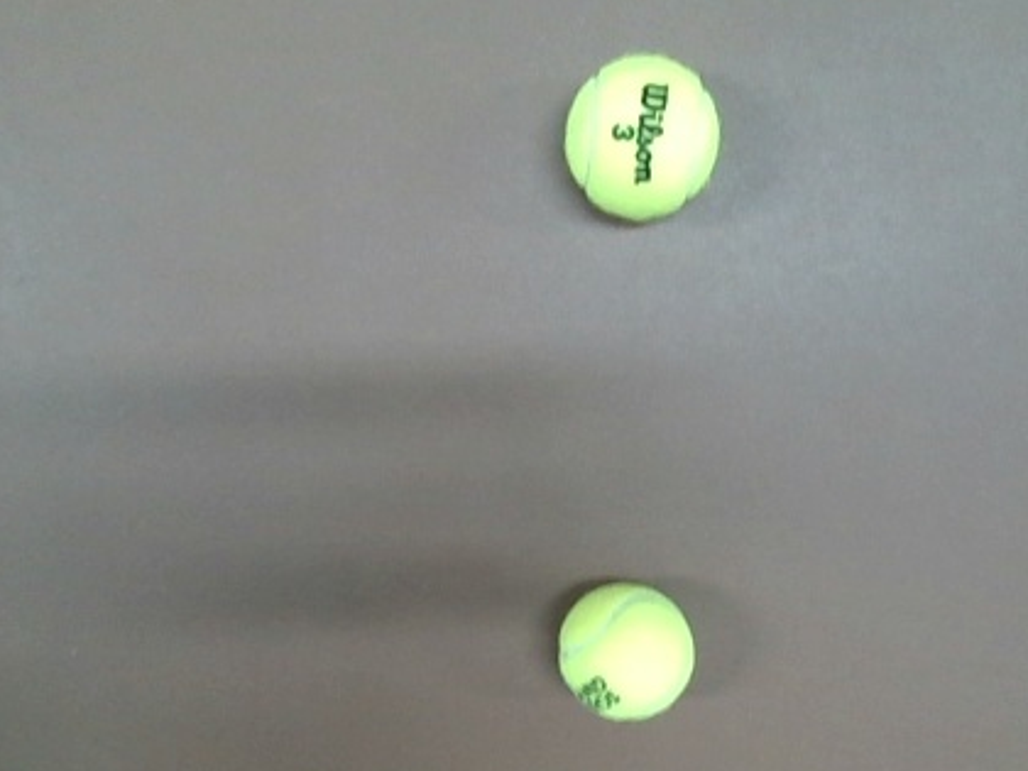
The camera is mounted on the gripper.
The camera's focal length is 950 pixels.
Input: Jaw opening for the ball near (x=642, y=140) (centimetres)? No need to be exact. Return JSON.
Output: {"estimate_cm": 7}
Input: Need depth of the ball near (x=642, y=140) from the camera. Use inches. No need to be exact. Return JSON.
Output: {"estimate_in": 16}
